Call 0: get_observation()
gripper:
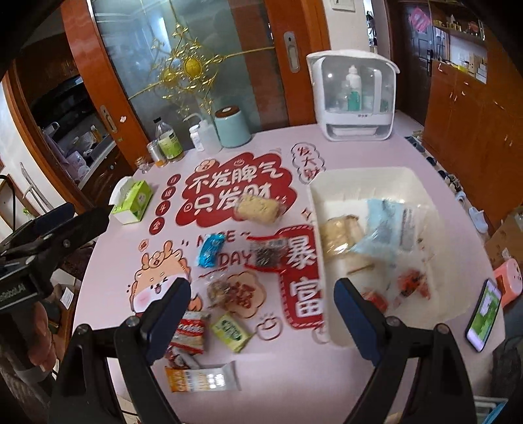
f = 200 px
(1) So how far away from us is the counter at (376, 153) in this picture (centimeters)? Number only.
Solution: 51.3
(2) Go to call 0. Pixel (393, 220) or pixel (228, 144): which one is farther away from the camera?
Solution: pixel (228, 144)
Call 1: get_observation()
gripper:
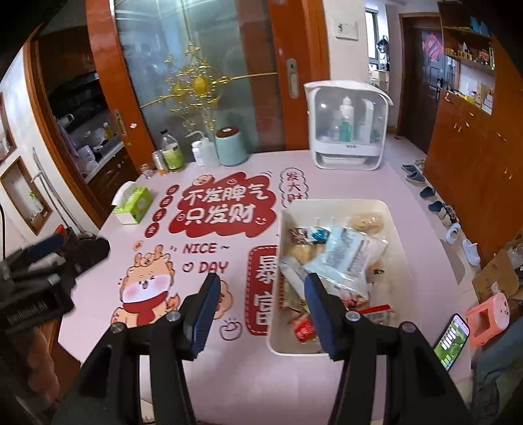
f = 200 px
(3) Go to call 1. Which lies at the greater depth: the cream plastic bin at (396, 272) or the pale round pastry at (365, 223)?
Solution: pale round pastry
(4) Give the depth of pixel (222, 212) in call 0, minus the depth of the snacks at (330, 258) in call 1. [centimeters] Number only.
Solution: 14.8
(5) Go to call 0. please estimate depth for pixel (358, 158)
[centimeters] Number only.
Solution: 51.3
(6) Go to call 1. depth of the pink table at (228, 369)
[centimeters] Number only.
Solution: 28.8
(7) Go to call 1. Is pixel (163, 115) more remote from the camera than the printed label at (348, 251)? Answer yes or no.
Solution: Yes
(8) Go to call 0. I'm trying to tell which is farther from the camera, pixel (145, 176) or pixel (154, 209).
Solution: pixel (145, 176)
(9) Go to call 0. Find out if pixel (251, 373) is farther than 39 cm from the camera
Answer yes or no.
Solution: No
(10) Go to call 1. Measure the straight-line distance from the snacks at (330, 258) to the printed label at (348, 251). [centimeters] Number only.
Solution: 4.1
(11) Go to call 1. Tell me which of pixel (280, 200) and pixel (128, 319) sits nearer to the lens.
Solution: pixel (128, 319)
